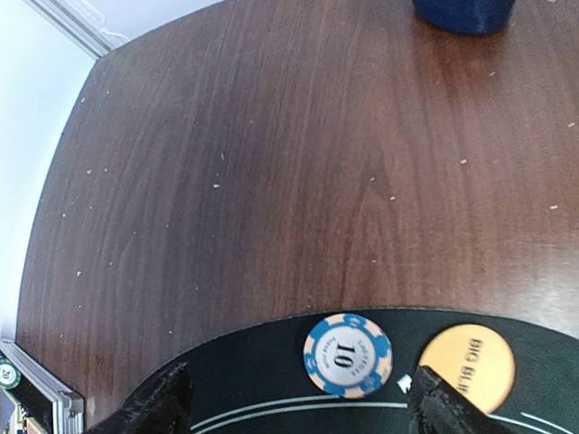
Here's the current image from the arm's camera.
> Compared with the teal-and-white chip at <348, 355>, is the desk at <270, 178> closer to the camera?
Nope
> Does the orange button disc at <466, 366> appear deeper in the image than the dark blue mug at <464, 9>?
Nope
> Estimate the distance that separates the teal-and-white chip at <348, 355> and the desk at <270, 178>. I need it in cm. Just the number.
11.8
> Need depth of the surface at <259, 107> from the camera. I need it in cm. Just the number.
22.4
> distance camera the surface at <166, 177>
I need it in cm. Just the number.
23.8
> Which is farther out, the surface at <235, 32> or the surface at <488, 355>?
surface at <235, 32>
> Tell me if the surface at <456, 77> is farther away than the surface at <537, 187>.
Yep
